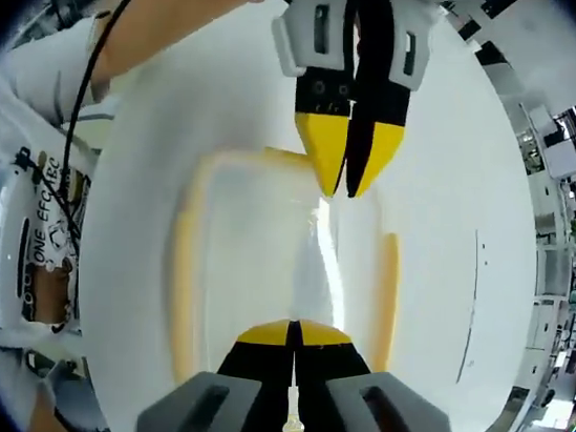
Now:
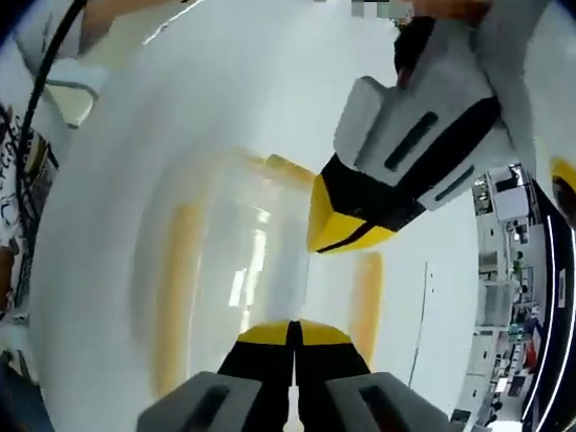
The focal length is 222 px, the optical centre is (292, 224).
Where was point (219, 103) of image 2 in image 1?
[220, 105]
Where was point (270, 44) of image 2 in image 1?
[263, 34]
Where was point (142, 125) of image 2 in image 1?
[150, 145]
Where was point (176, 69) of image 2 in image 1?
[172, 85]
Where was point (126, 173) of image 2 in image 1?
[143, 192]
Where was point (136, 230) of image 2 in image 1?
[159, 240]
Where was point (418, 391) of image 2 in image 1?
[471, 374]
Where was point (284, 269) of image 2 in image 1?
[310, 258]
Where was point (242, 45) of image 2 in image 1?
[234, 43]
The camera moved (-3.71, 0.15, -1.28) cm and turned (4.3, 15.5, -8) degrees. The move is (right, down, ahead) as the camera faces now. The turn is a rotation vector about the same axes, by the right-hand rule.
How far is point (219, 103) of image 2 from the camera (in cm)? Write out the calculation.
In image 1: (220, 105)
Lens distortion: too large to triangulate
Depth ≈ 20.5 cm
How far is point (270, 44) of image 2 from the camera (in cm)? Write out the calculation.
In image 1: (263, 34)
Lens distortion: too large to triangulate
Depth ≈ 26.3 cm
